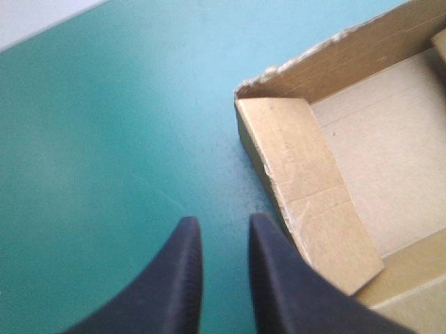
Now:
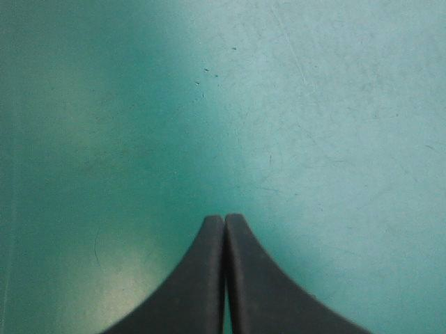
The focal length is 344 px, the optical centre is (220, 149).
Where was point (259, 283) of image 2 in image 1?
on the gripper
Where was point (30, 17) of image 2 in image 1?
[32, 314]
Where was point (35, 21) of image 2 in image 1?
[37, 317]
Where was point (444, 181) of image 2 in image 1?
out of view
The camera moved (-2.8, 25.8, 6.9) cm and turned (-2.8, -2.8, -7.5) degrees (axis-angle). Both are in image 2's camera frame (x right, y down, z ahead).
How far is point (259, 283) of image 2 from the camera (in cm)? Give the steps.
In image 1: it moves with the camera, so can't triangulate
Depth ≈ 7.5 cm
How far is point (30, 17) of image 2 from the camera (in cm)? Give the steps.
In image 1: (32, 314)
Lens distortion: small
Without the rotation = (32, 314) rotated by (2.8, 2.8, 7.5) degrees = (39, 266)
Shift in y = 266 - 17 = 249 px
Pixels from centre = 266 - 149 = 117 px
Depth = (focal length * move down - pixels from centre * move ahead) / shift = (344 * 25.8 - 117 * 6.9) / 249 = (8875.2 - 807.3) / 249 = 8067.9 / 249 = 32.4 cm
